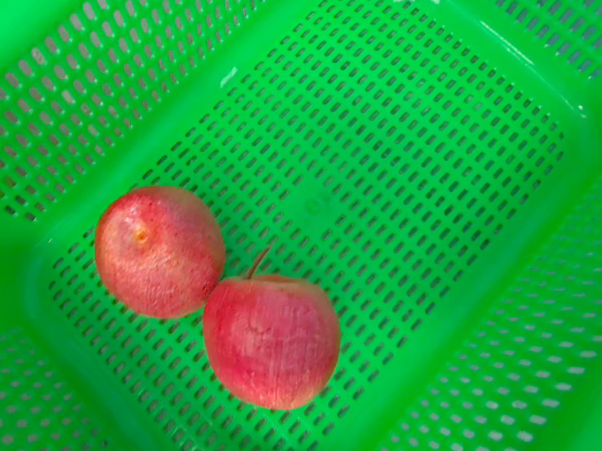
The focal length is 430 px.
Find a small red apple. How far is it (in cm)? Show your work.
Location: (269, 315)
Edges: (206, 304), (333, 372)
Span in the image = √((333 − 206)² + (372 − 304)²) = 144 px
Physical span ≈ 6.2 cm
Depth = focal length × physical span ÷ span in the image = 430 × 6.2 ÷ 144 = 18.5 cm
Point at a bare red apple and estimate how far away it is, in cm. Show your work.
Location: (158, 230)
Edges: (95, 252), (224, 252)
Span in the image = 224 − 95 = 129 px
Physical span ≈ 5.8 cm
Depth = focal length × physical span ÷ span in the image = 430 × 5.8 ÷ 129 = 19.3 cm
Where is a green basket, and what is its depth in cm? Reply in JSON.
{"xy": [524, 110], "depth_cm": 25.6}
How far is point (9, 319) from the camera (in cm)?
22.2
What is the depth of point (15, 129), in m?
0.200
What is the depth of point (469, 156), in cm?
25.0
